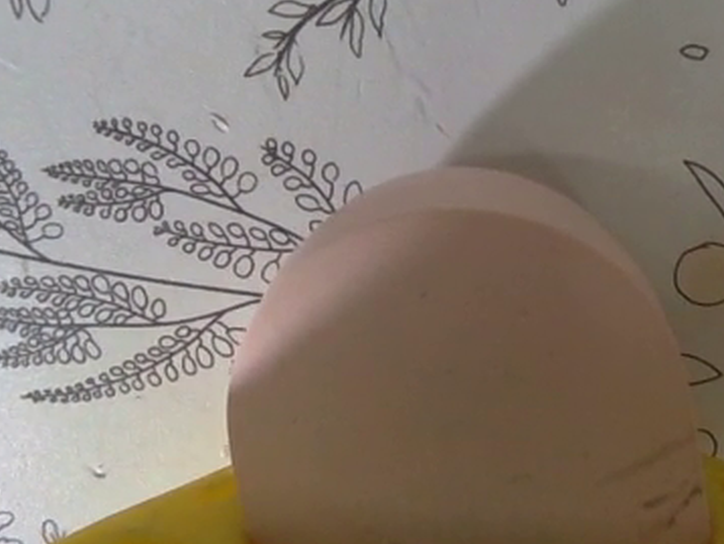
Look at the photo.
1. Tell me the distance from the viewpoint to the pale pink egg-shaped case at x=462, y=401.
6.9 cm
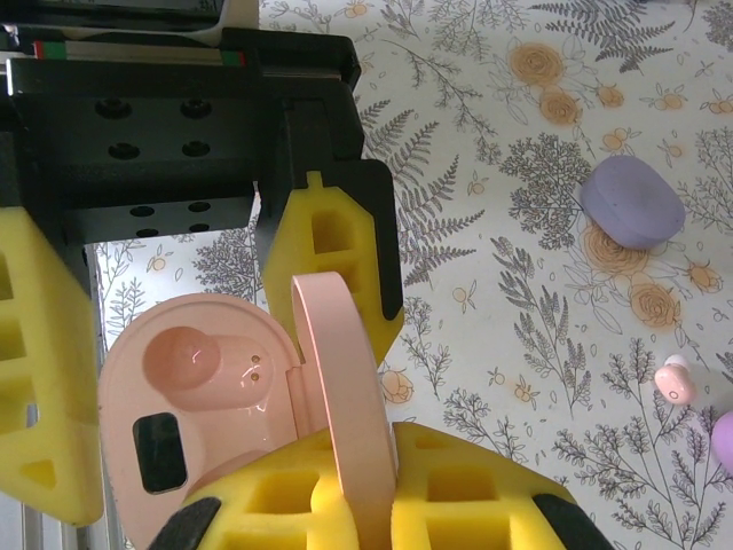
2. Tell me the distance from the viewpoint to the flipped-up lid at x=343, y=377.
6.3 cm
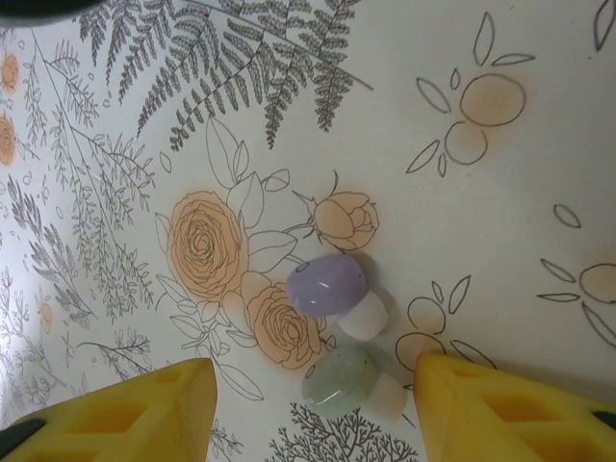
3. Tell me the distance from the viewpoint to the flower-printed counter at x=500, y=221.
8.1 cm
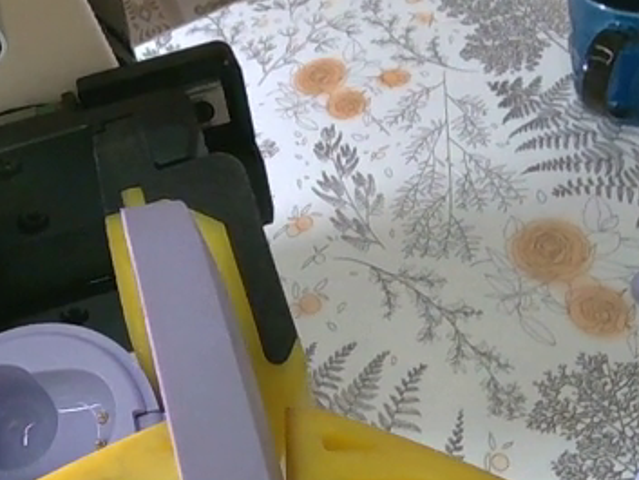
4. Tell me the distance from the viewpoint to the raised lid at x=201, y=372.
7.2 cm
